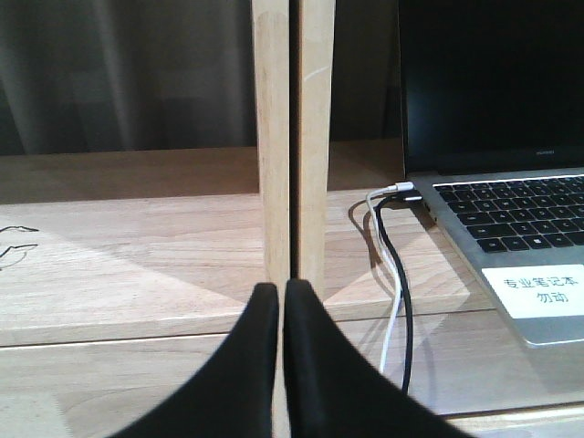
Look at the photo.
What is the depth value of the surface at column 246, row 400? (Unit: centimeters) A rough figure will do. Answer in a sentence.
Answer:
The range from the camera to the surface at column 246, row 400 is 7 centimeters.
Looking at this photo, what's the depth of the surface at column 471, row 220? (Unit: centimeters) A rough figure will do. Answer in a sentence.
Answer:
The depth of the surface at column 471, row 220 is 40 centimeters.
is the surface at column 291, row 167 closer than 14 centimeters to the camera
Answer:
no
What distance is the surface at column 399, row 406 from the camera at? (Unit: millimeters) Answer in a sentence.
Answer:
Relative to the camera, the surface at column 399, row 406 sits at a depth of 67 millimeters.
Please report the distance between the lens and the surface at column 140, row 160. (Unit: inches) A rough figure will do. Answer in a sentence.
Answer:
The surface at column 140, row 160 has a depth from the camera of 22 inches.
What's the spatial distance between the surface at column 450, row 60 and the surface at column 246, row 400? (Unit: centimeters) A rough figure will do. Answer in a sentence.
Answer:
Taking depth into account, the surface at column 450, row 60 and the surface at column 246, row 400 are 47 centimeters apart.
